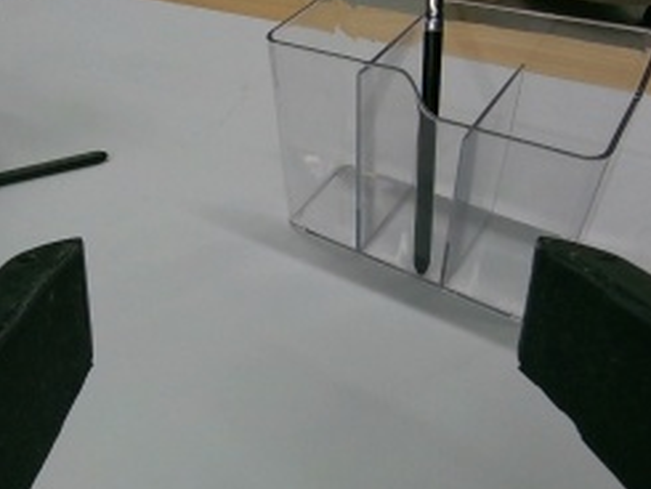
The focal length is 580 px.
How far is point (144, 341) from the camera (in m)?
0.252
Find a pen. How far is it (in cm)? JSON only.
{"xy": [431, 17], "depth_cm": 22.8}
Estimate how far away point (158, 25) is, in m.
0.495
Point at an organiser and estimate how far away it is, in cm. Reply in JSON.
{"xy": [546, 73], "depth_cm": 22.4}
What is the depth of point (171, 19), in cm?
49.7
